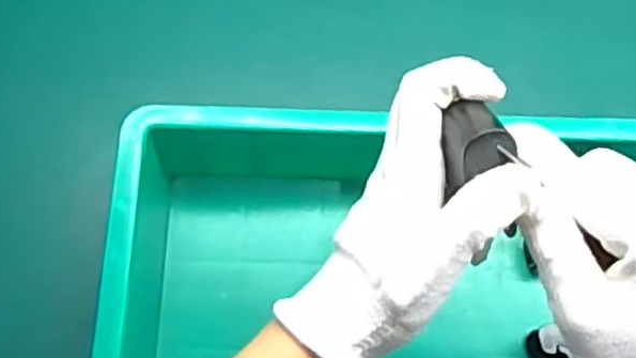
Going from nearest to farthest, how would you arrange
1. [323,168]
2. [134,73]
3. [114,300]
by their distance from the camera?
[114,300] → [323,168] → [134,73]

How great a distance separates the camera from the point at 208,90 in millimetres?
546

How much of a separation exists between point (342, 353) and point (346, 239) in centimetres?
4.8

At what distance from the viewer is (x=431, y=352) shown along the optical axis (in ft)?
1.52

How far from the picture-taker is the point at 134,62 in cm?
54.1

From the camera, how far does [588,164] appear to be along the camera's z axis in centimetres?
30.9

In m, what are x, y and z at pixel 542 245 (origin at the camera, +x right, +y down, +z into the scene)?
(0.086, 0.025, 0.295)

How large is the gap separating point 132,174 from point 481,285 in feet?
0.72

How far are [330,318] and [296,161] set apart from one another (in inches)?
6.73

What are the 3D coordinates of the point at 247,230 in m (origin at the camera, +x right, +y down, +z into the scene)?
(-0.045, 0.032, 0.483)

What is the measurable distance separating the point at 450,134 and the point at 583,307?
8.5 cm

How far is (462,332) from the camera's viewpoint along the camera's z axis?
46.6 centimetres

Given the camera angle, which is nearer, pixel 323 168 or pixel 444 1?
pixel 323 168

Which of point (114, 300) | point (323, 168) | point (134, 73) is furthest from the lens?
point (134, 73)

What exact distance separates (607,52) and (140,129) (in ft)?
1.09

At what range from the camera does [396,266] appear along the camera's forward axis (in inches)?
12.02

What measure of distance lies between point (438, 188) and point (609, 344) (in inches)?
3.44

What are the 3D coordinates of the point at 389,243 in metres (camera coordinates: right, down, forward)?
(0.029, 0.026, 0.313)

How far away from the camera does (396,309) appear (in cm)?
30.4

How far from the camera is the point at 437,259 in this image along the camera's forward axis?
11.71 inches

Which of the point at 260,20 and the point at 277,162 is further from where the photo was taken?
the point at 260,20

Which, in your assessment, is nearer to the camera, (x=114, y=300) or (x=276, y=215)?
(x=114, y=300)

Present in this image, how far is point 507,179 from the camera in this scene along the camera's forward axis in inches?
11.60
